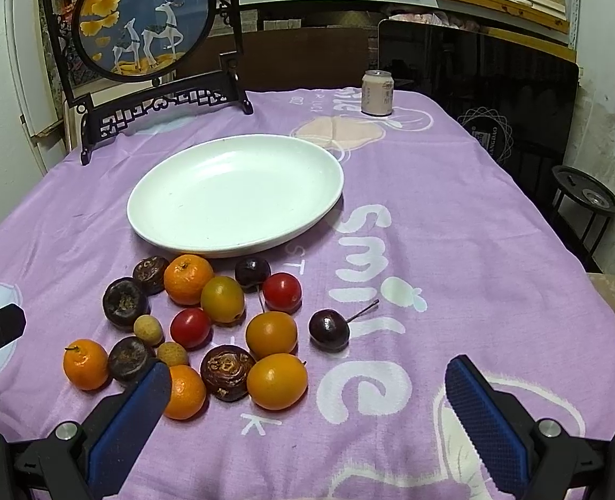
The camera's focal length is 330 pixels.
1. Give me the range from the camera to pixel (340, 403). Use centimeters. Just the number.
20.1
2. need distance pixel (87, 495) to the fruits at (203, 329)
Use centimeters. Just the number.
19.8
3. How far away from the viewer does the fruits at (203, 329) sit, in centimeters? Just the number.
23.4
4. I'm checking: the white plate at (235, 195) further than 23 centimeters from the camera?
yes
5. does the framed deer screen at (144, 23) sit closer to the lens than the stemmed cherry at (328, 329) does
no
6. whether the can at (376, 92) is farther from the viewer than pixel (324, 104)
no
